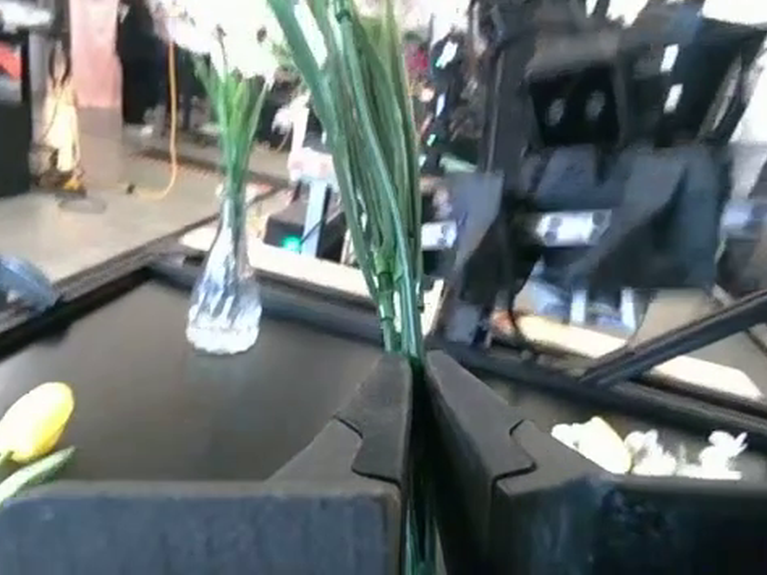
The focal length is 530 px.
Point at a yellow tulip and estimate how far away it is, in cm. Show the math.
Pixel: (29, 430)
Edges: (12, 406), (59, 437)
Span in pixels = √((59 − 12)² + (437 − 406)²) = 56 px
Real span ≈ 3.4 cm
Distance from the camera = focal length × real span / span in pixels = 530 × 3.4 / 56 = 32.2 cm
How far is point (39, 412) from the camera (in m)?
0.324
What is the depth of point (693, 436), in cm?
50.2
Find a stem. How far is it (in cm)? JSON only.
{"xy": [4, 455], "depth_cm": 30.9}
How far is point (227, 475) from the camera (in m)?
0.351
